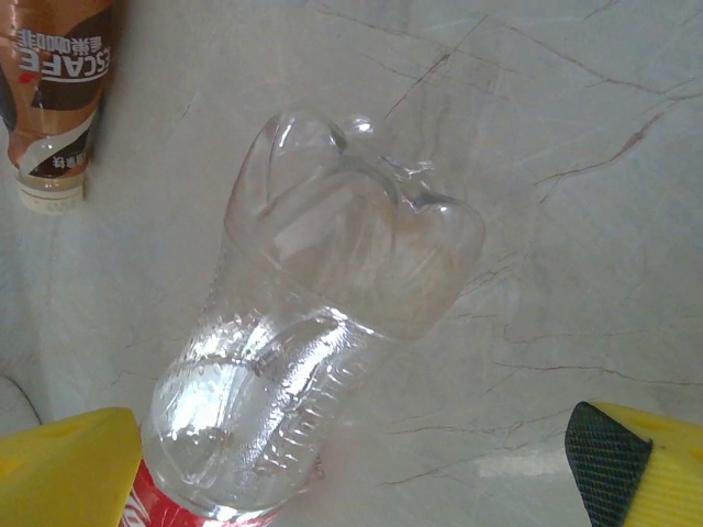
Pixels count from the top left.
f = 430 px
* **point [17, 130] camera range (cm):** 21.3
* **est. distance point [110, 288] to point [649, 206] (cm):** 27.7
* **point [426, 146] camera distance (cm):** 12.9
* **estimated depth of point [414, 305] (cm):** 13.1
